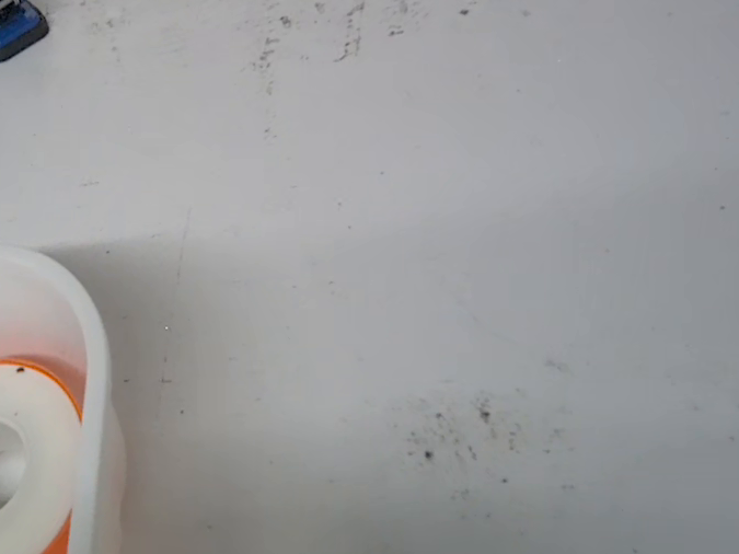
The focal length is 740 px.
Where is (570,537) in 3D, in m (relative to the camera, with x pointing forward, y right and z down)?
(0.232, 0.050, 0.066)

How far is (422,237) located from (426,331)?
0.038m

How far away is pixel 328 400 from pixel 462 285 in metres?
0.062

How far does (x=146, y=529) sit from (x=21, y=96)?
22.3 centimetres

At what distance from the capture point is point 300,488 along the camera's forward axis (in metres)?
0.234

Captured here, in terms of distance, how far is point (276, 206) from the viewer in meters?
0.299

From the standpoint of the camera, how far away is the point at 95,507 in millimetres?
164

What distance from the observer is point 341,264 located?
0.283m

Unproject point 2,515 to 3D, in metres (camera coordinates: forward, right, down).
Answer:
(0.193, -0.103, 0.065)

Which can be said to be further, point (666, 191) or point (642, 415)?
point (666, 191)

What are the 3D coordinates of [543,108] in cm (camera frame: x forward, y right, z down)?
(32.6, 6.2, -6.2)

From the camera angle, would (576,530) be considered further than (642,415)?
No

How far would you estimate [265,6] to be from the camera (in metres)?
0.372

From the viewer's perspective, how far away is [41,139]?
323 mm

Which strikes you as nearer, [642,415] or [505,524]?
[505,524]

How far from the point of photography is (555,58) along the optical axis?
343mm

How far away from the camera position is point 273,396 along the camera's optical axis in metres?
0.251

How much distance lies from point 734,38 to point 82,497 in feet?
0.994

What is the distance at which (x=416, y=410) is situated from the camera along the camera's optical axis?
25.1 centimetres

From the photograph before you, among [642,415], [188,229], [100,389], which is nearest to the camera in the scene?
[100,389]

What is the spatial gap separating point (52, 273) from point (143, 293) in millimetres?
75

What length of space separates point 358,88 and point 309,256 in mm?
89

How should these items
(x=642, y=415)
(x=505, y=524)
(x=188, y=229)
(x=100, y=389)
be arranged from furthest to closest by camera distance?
1. (x=188, y=229)
2. (x=642, y=415)
3. (x=505, y=524)
4. (x=100, y=389)
